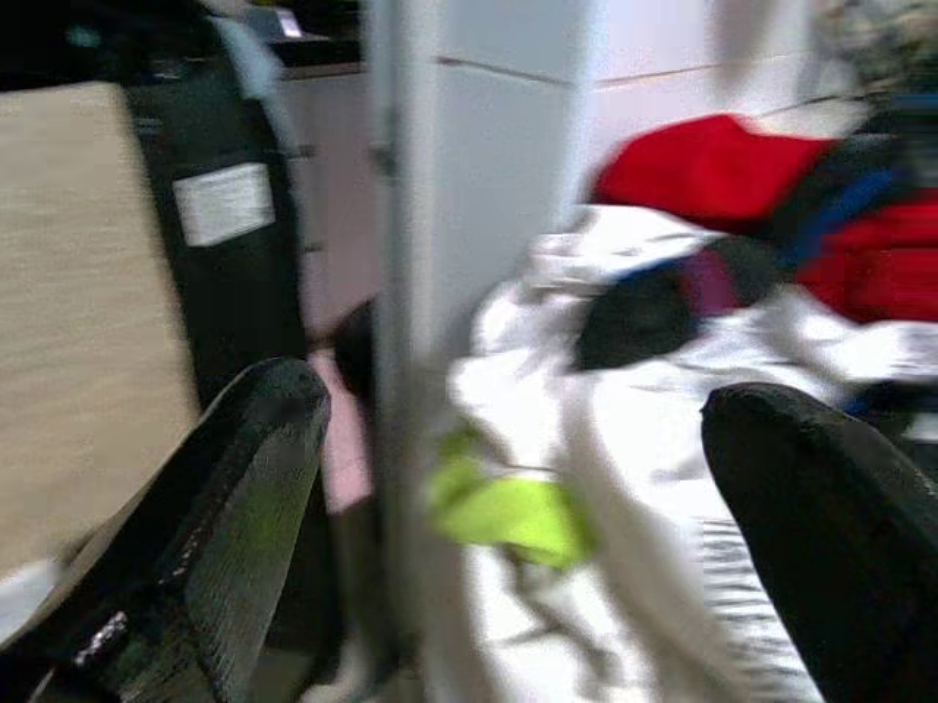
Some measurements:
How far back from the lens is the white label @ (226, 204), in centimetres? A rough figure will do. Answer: 44 cm from the camera.
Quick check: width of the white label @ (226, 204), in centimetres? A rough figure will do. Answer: Something like 5 cm.
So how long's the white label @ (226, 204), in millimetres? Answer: 70 mm end to end.
